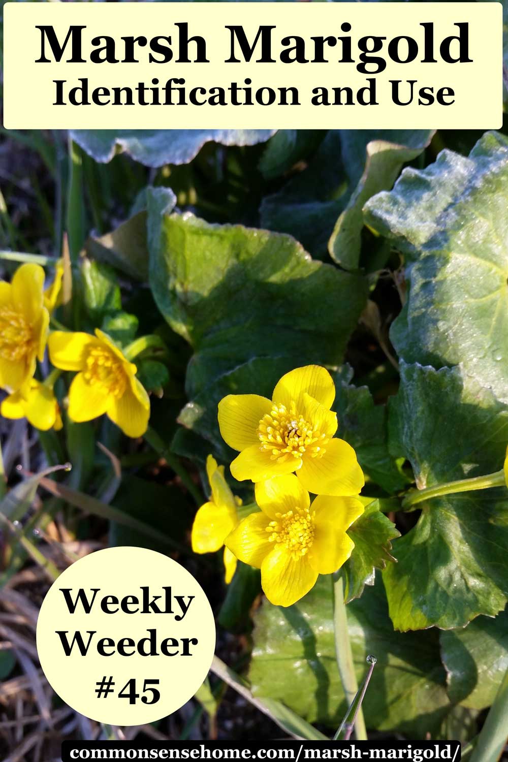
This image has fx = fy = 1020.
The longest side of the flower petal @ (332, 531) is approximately 1.8 centimeters.
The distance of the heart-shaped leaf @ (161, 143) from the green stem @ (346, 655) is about 17.9 centimeters.
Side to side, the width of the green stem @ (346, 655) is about 0.4 centimeters.
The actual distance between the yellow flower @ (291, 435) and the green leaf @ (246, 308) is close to 7.8 centimeters.
